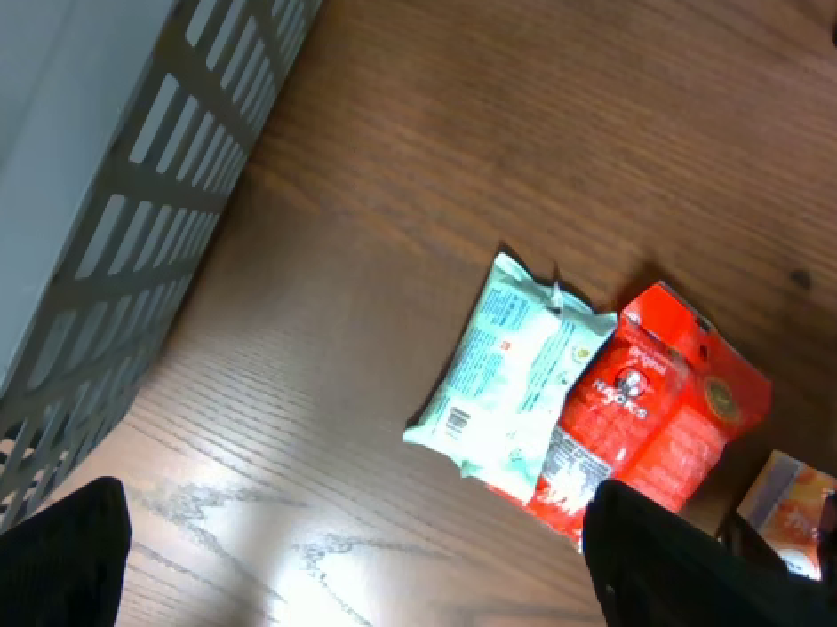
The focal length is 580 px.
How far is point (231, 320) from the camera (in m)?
0.378
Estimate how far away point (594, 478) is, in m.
0.346
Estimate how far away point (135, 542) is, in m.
0.392
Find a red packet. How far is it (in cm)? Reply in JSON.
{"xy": [670, 395], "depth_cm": 33.5}
